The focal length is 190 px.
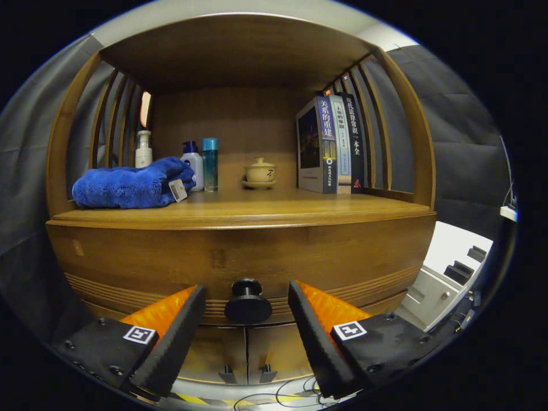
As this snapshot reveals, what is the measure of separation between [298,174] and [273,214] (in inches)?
15.48

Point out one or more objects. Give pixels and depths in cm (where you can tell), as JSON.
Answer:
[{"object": "slim teal-capped bottle", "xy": [210, 162], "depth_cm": 44.0}, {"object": "saucer", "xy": [260, 185], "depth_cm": 46.6}, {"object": "folded blue towel", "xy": [132, 185], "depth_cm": 18.3}, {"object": "countertop", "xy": [274, 208]}, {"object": "pale pump bottle", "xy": [143, 149], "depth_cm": 36.9}, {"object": "wooden cabinet", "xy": [240, 251], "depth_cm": 16.8}]

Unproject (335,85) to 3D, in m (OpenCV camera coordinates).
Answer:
(0.204, -0.413, 0.427)

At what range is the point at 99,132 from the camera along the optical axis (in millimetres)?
205

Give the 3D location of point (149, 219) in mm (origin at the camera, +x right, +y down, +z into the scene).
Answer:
(-122, 15, 155)

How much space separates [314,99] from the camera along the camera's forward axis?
1.191 ft

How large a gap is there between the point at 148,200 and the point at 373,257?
29.2 cm

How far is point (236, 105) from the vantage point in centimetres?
49.7

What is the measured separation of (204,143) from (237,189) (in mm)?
163

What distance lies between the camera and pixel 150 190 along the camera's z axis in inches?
7.49

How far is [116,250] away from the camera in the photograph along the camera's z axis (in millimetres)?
145

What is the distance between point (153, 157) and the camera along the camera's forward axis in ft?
1.558

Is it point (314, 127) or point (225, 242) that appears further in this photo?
point (314, 127)

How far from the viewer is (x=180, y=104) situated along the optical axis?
0.458 m

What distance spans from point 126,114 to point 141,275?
1.386 feet

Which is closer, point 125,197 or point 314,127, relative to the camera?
point 125,197

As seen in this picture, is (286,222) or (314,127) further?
(314,127)

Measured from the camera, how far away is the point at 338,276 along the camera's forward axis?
0.193m
